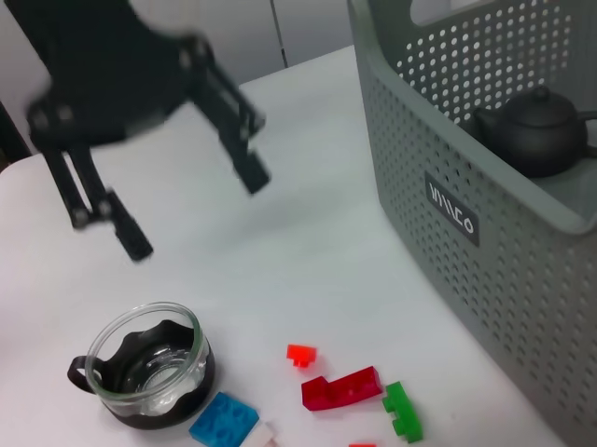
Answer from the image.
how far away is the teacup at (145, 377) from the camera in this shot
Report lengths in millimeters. 397 mm
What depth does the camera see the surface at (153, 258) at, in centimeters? 49.9 cm
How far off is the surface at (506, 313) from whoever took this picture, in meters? 0.305 m
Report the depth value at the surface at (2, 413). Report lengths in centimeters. 40.6 cm
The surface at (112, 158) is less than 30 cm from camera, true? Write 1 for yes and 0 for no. 0
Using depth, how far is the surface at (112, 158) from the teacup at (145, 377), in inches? 12.7 in
